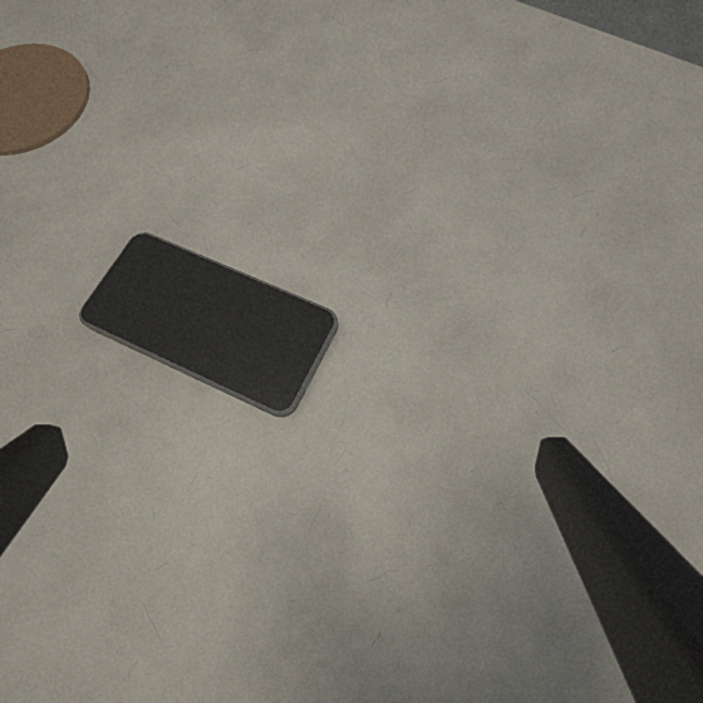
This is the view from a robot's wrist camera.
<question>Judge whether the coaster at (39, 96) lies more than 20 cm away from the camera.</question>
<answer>Yes</answer>
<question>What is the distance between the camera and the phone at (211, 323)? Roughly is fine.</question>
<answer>30 cm</answer>
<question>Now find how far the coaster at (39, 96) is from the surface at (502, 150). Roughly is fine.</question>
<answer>33 cm</answer>
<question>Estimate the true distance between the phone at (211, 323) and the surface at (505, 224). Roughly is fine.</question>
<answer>19 cm</answer>
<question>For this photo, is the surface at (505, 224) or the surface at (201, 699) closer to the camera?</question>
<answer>The surface at (201, 699)</answer>
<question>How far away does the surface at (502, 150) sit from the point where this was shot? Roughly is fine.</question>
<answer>34 cm</answer>
